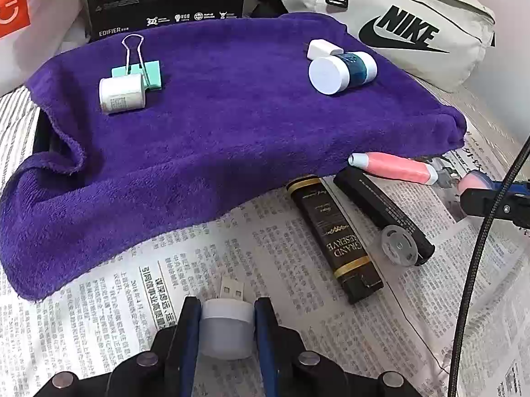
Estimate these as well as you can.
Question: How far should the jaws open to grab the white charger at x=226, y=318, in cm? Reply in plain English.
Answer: To fit around the white charger at x=226, y=318, the fingers should spread 2.1 cm.

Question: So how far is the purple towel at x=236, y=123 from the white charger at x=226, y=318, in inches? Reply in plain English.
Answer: The 3D distance between the purple towel at x=236, y=123 and the white charger at x=226, y=318 comes to 5.4 in.

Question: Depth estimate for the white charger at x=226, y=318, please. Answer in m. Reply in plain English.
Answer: The white charger at x=226, y=318 appears at a camera distance of 0.105 m.

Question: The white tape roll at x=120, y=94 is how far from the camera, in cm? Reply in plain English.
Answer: In this image, the depth of the white tape roll at x=120, y=94 is roughly 17.0 cm.

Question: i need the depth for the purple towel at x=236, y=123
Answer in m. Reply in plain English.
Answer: In this image, the depth of the purple towel at x=236, y=123 is roughly 0.186 m.

